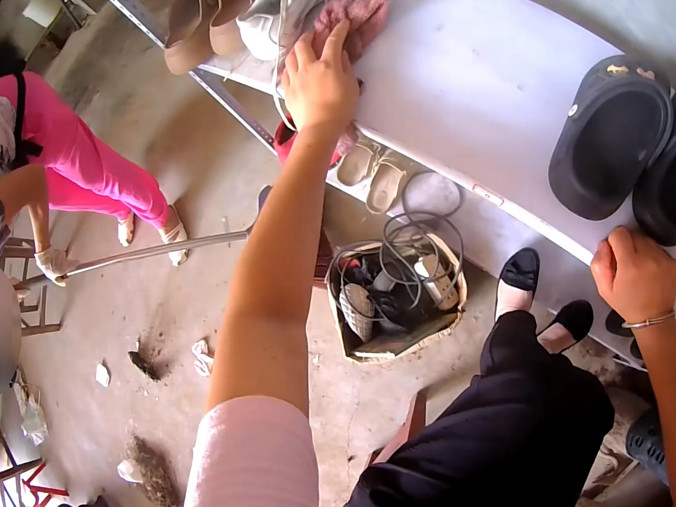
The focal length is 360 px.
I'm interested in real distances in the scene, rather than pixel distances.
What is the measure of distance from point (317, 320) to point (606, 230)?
873 mm

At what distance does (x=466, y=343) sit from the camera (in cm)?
96.2

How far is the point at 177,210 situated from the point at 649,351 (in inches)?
57.01

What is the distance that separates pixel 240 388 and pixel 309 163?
0.668 ft

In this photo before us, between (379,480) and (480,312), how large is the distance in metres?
0.682

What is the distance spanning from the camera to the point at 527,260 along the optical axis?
28.99 inches

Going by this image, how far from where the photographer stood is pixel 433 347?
0.993 m

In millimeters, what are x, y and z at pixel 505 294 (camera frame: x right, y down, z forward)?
(384, 91, 756)

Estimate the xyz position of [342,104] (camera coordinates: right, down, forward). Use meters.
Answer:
(-0.003, -0.158, 0.358)

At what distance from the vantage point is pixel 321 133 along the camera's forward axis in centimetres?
34.2

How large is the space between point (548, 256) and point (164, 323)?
4.364ft

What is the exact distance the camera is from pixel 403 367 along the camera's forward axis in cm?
99.9

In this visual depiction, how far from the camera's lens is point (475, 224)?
32.79 inches

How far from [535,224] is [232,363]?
1.033 feet

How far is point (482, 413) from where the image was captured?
15.42 inches

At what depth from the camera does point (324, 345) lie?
105.9 centimetres

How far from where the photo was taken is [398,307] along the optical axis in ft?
2.608

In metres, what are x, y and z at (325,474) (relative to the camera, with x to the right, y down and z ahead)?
(-0.080, 0.728, 1.043)
